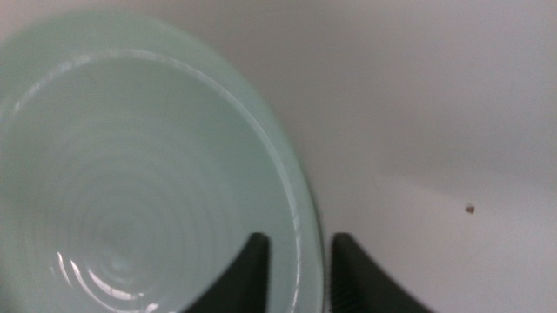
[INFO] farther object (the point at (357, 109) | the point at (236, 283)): The point at (357, 109)
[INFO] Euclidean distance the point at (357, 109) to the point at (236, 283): 98 millimeters
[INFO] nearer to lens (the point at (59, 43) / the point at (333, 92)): The point at (333, 92)
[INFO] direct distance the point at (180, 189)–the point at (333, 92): 79 millimeters
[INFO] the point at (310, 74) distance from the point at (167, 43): 69 millimeters
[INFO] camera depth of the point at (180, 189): 176 millimeters
